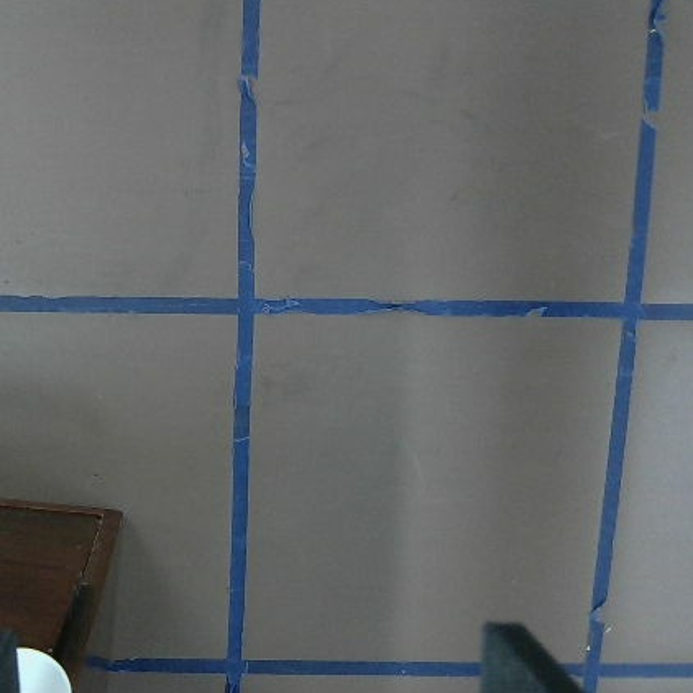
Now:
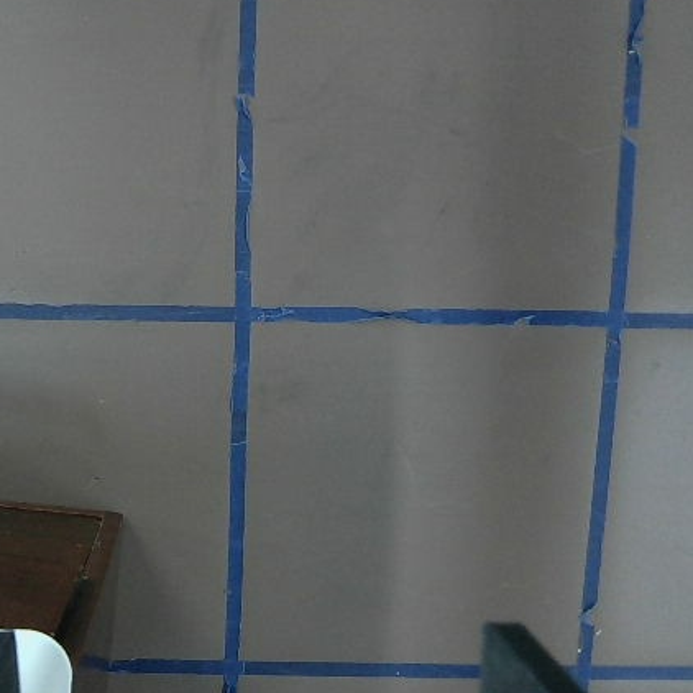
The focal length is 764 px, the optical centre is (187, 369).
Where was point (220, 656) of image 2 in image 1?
[223, 654]
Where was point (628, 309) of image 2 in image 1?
[644, 300]
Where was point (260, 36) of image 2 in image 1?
[264, 15]
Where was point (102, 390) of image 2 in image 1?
[101, 384]
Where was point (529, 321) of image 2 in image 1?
[542, 312]
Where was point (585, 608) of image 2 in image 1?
[595, 605]
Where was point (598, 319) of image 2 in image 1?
[613, 310]
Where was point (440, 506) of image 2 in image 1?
[449, 503]
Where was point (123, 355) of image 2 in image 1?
[123, 349]
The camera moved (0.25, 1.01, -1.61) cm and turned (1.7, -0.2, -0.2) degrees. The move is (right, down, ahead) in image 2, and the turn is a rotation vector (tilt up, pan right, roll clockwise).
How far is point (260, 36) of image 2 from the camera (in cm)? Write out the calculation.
Same point in image 1: (264, 15)
Lens distortion: small
With the camera's turn undone = (264, 15) rotated by (-1.7, 0.2, 0.2) degrees = (267, 42)
Parallax in x = 267 - 260 = 7 px, too small to triangulate
Depth ~ 46.1 cm
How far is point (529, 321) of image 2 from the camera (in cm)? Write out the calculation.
Same point in image 1: (542, 312)
Lens distortion: small
With the camera's turn undone = (542, 312) rotated by (-1.7, 0.2, 0.2) degrees = (545, 336)
Parallax in x = 545 - 529 = 16 px
Pixels from centre = 545 - 187 = 358 px
Depth = (focal length * move right - pixels from centre * move ahead) / parallax = (764 * 0.25 - 358 * (-1.61)) / 16 = (191 - (-576.38)) / 16 = 767.38 / 16 = 48.0 cm
